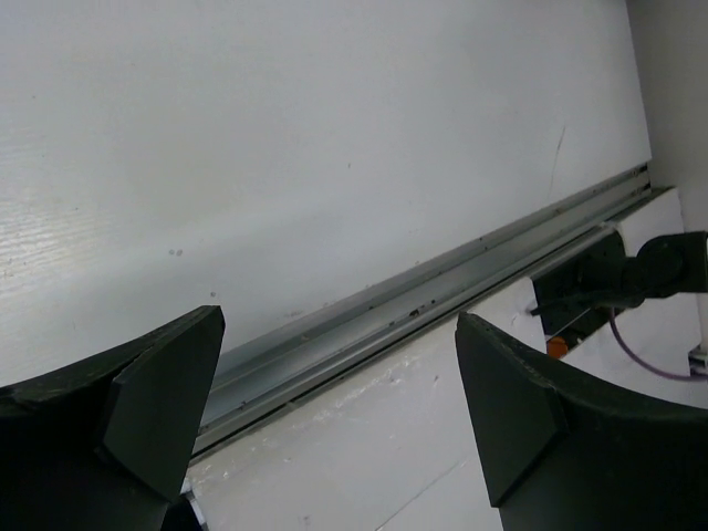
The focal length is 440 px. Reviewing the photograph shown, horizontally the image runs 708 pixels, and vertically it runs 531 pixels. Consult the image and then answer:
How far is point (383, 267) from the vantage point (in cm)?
40.1

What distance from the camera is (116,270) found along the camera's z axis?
0.289 meters

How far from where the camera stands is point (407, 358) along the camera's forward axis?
1.342 ft

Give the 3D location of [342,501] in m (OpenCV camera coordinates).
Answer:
(-0.010, 0.203, 0.377)

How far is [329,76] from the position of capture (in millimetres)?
370

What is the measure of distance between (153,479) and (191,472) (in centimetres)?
23.7

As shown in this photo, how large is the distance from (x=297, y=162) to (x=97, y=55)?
15.1 cm

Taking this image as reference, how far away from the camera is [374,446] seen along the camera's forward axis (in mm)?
393

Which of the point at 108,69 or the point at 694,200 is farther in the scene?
the point at 694,200

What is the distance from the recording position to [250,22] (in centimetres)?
33.4

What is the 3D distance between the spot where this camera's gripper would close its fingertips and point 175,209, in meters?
0.208

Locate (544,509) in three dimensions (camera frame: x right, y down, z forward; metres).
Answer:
(0.035, 0.045, 0.080)

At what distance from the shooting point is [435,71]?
43.2 centimetres

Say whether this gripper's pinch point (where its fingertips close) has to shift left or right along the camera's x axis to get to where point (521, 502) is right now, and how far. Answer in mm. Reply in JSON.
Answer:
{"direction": "right", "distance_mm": 41}

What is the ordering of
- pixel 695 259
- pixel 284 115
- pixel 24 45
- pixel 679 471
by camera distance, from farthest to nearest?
pixel 695 259, pixel 284 115, pixel 24 45, pixel 679 471

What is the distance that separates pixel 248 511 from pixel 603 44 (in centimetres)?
70.0

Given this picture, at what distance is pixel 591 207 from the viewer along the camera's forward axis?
1.961 ft

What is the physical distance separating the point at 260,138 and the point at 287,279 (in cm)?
11.3

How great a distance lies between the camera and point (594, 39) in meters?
0.578

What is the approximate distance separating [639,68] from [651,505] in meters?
0.795

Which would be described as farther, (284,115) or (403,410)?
(403,410)

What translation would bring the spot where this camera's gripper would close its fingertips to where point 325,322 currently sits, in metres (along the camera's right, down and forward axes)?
(-0.018, 0.029, 0.224)

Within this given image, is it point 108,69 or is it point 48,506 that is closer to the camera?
point 48,506

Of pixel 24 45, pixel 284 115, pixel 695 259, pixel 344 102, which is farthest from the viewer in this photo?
pixel 695 259

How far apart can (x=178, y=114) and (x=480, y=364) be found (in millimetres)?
282

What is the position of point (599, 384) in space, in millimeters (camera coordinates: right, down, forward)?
(48, 22, 84)

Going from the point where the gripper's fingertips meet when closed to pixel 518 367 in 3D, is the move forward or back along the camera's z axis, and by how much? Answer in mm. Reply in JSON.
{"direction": "back", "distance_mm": 57}
